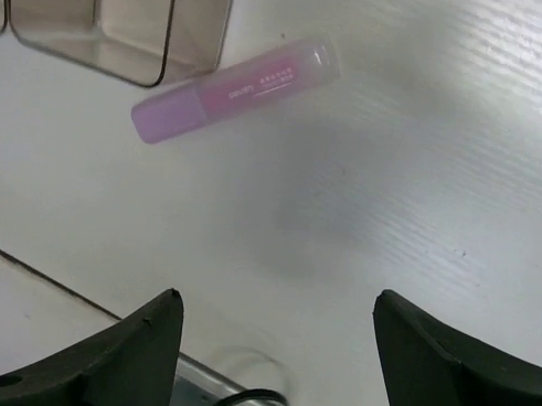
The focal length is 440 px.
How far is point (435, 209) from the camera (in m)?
0.23
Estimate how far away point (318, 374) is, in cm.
30.2
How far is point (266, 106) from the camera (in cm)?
23.5
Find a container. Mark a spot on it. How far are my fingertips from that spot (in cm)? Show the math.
Where the fingertips would meet: pixel (278, 300), depth ≈ 14.9 cm
Container: pixel (147, 27), depth ≈ 23.5 cm
Forward = object depth − fingertip depth = 23.5 − 14.9 = 8.6 cm
Right of the fingertips ≈ -7.3 cm
Down from the fingertips ≈ -13.6 cm
Total distance = √(forward² + right² + down²) = √(8.6² + (-7.3)² + (-13.6)²) = 17.7 cm
